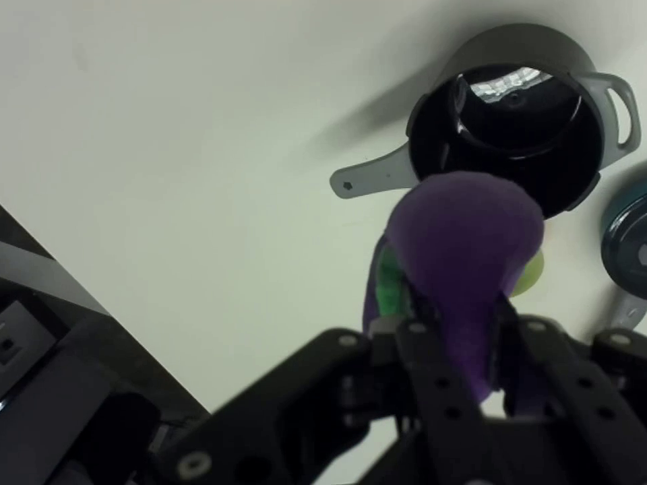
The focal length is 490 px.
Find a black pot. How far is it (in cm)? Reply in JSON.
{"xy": [512, 120], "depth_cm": 35.1}
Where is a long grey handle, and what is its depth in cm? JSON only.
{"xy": [383, 174], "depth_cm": 34.6}
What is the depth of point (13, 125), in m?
0.509
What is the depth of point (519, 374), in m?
0.117
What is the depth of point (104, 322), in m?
2.086
